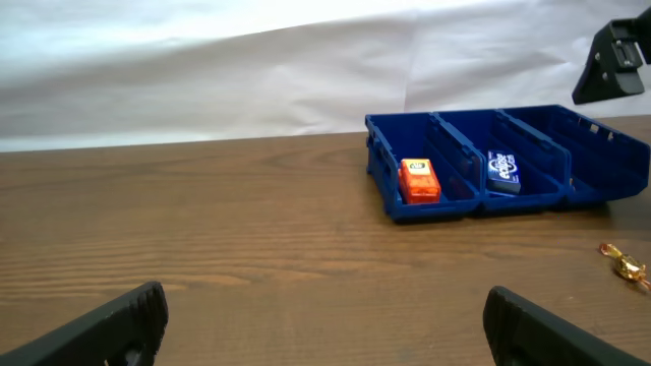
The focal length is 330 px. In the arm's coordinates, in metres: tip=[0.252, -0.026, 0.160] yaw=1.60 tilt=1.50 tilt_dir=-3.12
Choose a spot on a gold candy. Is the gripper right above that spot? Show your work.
Gold candy: at (632, 269)
Going straight down, the gripper lands: below the image
Offset right in the image ≈ 0.281 m
Offset up in the image ≈ 0.175 m
Image right, in the arm's axes = (cos(yaw), sin(yaw)) = (cos(1.60), sin(1.60)) = (-0.029, 1.000)
Image up, in the arm's axes = (-sin(yaw), cos(yaw)) = (-1.000, -0.029)
Move = offset right * image right + offset up * image up = 0.281 * (-0.029, 1.000) + 0.175 * (-1.000, -0.029) = (-0.183, 0.276) m
Target = tip + move = (0.252, -0.026) + (-0.183, 0.276) = (0.069, 0.250) m
Distance to move = sqrt((-0.183)^2 + 0.276^2) = 0.331 m
Lined up (within 0.02 m)? 0.331 >= 0.02, so no
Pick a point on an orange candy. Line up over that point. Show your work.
Orange candy: at (417, 176)
Going straight down, the gripper lands: below the image
Offset right in the image ≈ 0.099 m
Offset up in the image ≈ 0.282 m
Image right, in the arm's axes = (cos(yaw), sin(yaw)) = (cos(1.60), sin(1.60)) = (-0.029, 1.000)
Image up, in the arm's axes = (-sin(yaw), cos(yaw)) = (-1.000, -0.029)
Move = offset right * image right + offset up * image up = 0.099 * (-0.029, 1.000) + 0.282 * (-1.000, -0.029) = (-0.285, 0.091) m
Target = tip + move = (0.252, -0.026) + (-0.285, 0.091) = (-0.033, 0.065) m
Distance to move = sqrt((-0.285)^2 + 0.091^2) = 0.299 m
Lined up already (within 0.02 m)? 0.299 >= 0.02, so no
